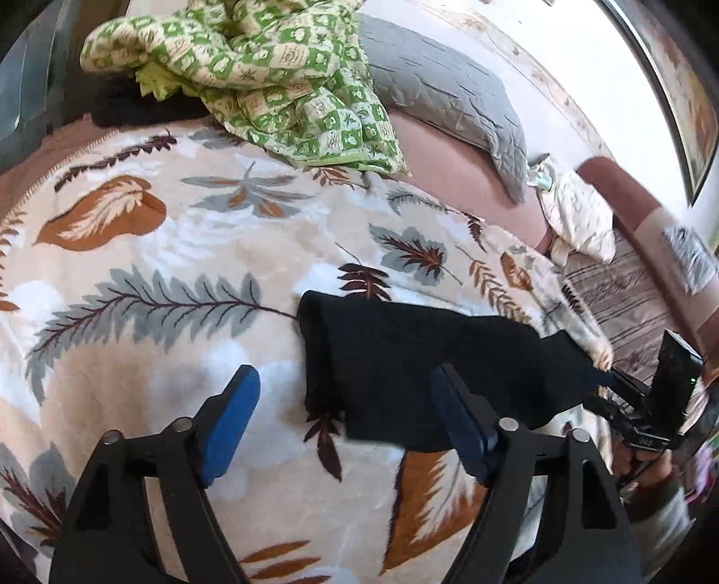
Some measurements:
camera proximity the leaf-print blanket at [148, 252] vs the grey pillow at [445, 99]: The leaf-print blanket.
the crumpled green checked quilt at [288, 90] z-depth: 35 cm.
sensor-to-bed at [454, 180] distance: 62 cm.
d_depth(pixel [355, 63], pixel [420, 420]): 21 cm.
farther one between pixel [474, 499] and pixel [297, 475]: Pixel [474, 499].
